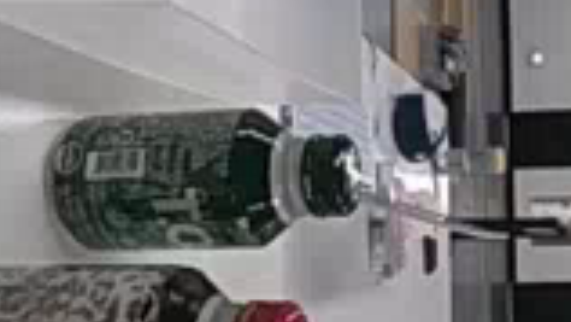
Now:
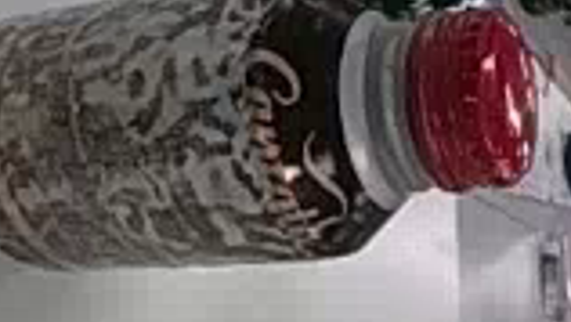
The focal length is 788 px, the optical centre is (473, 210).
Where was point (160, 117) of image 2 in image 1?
out of view
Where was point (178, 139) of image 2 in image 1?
out of view
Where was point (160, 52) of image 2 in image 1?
out of view
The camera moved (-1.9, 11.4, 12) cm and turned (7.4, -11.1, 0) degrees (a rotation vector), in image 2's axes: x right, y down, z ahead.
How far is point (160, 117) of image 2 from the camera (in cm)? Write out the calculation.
Match in image 1: out of view, so can't triangulate
Depth by eye ~ 15.5 cm
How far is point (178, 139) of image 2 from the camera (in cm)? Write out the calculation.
Match in image 1: out of view, so can't triangulate
Depth by eye ~ 15.4 cm
